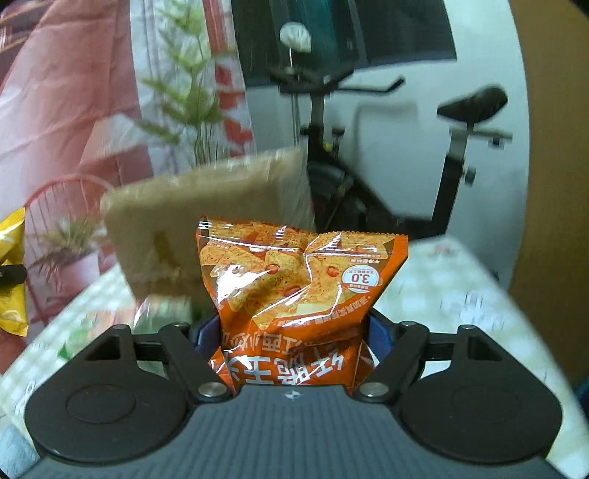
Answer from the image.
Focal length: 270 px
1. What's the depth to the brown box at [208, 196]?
Maybe 29.5 centimeters.
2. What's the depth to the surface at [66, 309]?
Maybe 50.1 centimeters.
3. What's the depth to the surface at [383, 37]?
Maybe 101.0 centimeters.
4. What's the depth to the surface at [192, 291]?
Maybe 36.8 centimeters.
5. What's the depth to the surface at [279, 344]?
Maybe 10.3 centimeters.
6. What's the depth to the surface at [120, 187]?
Maybe 69.5 centimeters.
